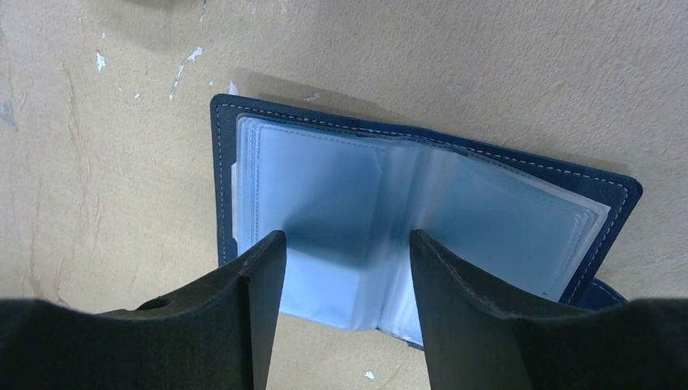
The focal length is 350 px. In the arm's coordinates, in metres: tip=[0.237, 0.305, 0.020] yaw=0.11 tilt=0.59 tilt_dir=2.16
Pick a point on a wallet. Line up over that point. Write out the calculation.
Wallet: pixel (342, 180)
Spot straight below the gripper: (346, 236)
Error right in the image ~ -0.001 m
Error up in the image ~ 0.025 m
Image right, in the arm's axes = (cos(yaw), sin(yaw)) = (cos(0.11), sin(0.11)) = (0.994, 0.110)
Image up, in the arm's axes = (-sin(yaw), cos(yaw)) = (-0.110, 0.994)
Move = error right * image right + error up * image up = -0.001 * (0.994, 0.110) + 0.025 * (-0.110, 0.994) = (-0.004, 0.025) m
New position = tip + move = (0.237, 0.305) + (-0.004, 0.025) = (0.233, 0.330) m
Length of the move = sqrt((-0.004)**2 + 0.025**2) = 0.025 m
Already lined up (within 0.02 m)? 0.025 >= 0.02, so no
